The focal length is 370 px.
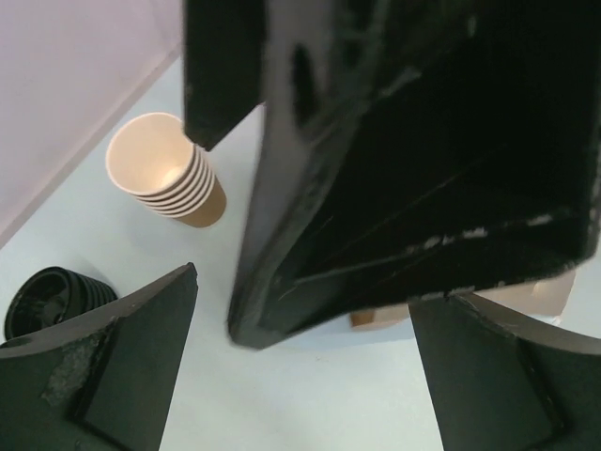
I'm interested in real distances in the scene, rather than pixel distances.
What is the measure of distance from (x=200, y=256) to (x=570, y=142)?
0.461m

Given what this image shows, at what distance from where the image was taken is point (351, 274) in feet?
0.261

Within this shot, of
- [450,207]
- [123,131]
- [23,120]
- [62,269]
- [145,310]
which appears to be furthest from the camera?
[23,120]

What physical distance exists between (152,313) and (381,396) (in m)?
0.360

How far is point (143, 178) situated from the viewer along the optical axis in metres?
0.399

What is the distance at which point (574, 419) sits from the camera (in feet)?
0.199

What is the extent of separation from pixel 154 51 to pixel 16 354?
2.060 feet

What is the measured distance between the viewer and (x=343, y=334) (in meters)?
0.426

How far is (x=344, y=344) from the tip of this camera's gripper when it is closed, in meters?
0.300

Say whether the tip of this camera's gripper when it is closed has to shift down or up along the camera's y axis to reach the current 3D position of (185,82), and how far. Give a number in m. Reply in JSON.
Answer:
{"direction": "up", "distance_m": 0.072}

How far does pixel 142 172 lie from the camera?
0.398 metres

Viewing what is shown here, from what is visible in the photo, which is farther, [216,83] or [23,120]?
[23,120]

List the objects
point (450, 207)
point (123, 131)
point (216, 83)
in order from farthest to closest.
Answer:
point (123, 131), point (216, 83), point (450, 207)

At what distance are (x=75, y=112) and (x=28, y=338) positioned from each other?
1.830 feet

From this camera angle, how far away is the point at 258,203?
6.4cm

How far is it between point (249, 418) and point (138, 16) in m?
0.562

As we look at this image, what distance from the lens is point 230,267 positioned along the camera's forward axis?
465 millimetres

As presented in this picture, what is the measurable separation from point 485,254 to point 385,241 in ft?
0.070

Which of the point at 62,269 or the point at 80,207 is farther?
the point at 80,207

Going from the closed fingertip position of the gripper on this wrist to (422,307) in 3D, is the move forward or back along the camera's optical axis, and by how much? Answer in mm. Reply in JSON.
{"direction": "back", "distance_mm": 19}

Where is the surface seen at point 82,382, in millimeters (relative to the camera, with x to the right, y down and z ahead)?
(-45, 31, 73)

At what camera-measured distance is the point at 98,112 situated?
556mm

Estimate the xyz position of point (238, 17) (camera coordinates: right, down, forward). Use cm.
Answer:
(-2.3, -7.3, 12.5)

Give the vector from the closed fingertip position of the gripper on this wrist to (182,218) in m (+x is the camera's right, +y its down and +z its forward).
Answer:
(-0.136, -0.029, 0.267)

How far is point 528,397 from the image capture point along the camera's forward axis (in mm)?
69

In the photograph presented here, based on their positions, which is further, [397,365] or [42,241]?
[42,241]

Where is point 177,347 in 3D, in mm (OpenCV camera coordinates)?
(-44, 41, 128)
